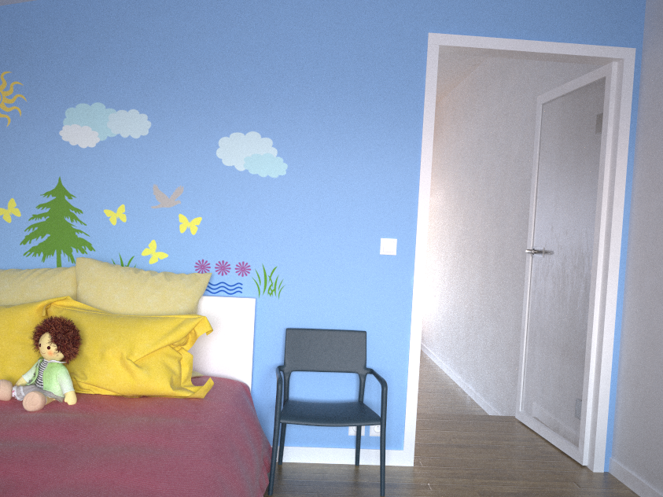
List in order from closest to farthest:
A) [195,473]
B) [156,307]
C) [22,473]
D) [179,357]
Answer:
[22,473] → [195,473] → [179,357] → [156,307]

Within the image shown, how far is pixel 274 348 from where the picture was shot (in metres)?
3.40

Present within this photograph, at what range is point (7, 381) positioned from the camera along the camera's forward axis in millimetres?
2523

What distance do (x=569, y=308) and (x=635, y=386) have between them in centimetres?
65

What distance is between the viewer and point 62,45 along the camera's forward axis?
3.32 meters

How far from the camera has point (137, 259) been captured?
336 cm

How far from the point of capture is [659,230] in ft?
10.4

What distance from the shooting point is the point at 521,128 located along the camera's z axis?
5.31 meters

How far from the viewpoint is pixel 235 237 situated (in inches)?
133

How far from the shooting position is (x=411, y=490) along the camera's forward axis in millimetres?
3101

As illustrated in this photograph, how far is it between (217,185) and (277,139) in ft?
1.19

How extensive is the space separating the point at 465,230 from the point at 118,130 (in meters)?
4.26

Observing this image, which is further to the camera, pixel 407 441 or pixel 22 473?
pixel 407 441

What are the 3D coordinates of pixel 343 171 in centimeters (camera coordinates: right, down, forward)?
(6, -38, 339)

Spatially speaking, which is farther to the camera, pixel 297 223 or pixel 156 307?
pixel 297 223

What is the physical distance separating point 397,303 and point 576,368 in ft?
3.59

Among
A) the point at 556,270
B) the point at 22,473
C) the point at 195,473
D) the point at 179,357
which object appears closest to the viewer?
the point at 22,473

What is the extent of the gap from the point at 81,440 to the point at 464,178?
5.52m

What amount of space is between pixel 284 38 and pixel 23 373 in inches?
74.5

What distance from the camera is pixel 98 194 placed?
334 centimetres

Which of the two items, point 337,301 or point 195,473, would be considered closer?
point 195,473

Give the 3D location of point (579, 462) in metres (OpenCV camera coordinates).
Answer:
(1.30, 1.12, 3.58)

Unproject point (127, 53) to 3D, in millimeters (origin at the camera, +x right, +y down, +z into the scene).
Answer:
(-963, -920, 3332)
